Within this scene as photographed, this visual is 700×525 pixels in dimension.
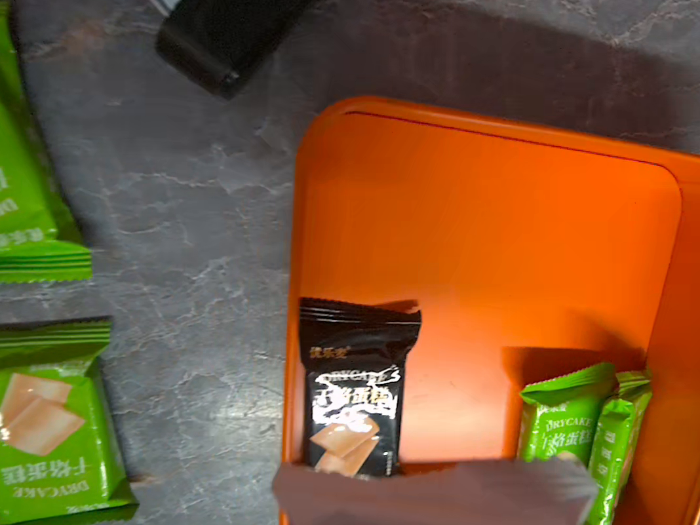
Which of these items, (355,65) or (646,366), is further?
(646,366)

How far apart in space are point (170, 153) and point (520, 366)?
0.18 m

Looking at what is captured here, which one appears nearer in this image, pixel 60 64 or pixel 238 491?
pixel 60 64

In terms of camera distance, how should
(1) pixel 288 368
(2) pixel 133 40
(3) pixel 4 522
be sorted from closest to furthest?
(1) pixel 288 368, (2) pixel 133 40, (3) pixel 4 522

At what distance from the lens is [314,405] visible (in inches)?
7.59

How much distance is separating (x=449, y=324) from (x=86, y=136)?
0.520 feet

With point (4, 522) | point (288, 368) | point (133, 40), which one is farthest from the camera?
point (4, 522)

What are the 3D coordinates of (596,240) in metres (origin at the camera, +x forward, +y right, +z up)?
(0.200, 0.121, 0.011)

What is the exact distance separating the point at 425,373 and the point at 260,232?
96mm

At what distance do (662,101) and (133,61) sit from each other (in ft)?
0.73

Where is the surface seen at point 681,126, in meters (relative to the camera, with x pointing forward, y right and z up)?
(0.193, 0.161, 0.062)

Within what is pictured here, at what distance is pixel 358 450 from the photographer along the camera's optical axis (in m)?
0.20

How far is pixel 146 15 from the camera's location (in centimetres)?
18.0

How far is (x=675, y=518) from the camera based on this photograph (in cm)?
18.1

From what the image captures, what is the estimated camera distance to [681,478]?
0.18 metres

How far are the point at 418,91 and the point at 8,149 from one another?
143 mm

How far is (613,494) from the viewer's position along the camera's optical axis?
190 mm

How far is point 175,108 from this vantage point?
0.610ft

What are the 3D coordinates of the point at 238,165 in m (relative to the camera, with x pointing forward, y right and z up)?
(0.190, -0.041, 0.035)

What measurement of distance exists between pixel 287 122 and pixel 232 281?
6.5 centimetres

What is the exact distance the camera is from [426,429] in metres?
0.21

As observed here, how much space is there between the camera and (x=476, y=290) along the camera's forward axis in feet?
0.66

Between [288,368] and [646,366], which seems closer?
[288,368]
